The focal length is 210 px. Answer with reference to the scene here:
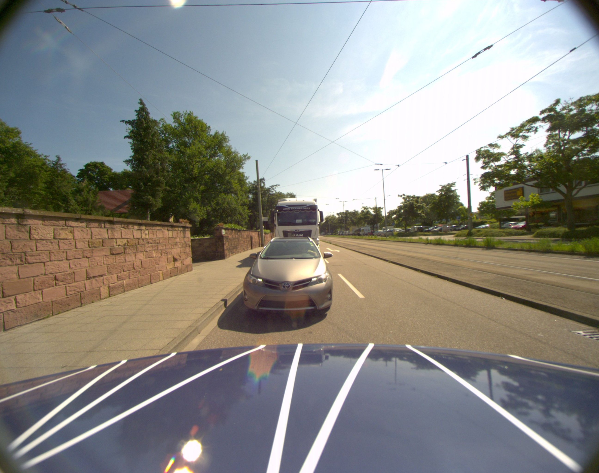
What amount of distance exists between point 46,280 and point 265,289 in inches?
161

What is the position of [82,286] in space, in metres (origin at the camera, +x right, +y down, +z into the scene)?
(-4.64, 1.02, 4.46)

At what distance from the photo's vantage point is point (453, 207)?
39448mm

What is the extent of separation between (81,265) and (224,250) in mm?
8883

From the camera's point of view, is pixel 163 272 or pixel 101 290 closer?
pixel 101 290

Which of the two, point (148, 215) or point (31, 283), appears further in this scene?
point (148, 215)

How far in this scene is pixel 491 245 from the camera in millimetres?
12471

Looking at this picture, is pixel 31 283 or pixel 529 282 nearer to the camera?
pixel 31 283

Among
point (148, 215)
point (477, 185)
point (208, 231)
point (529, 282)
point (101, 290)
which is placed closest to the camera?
point (101, 290)

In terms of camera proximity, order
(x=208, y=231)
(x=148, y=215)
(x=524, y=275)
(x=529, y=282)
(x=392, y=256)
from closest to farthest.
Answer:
(x=529, y=282)
(x=524, y=275)
(x=392, y=256)
(x=148, y=215)
(x=208, y=231)

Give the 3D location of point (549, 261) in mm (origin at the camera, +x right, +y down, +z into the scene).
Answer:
(10176, 905, 8607)

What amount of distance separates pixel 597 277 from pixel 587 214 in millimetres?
34497

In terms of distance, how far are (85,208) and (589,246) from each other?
112 ft

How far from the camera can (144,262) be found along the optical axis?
627 centimetres

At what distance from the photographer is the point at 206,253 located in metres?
13.6

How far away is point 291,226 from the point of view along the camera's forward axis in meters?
11.1

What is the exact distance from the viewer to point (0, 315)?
3.25 metres

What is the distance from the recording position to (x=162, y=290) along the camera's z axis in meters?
6.21

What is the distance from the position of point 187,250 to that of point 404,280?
27.5 ft

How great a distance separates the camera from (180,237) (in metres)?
8.24

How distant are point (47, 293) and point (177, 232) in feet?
14.2

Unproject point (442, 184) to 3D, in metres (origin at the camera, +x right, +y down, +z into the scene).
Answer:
(27.82, -10.71, 41.20)

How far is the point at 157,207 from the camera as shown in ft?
48.4
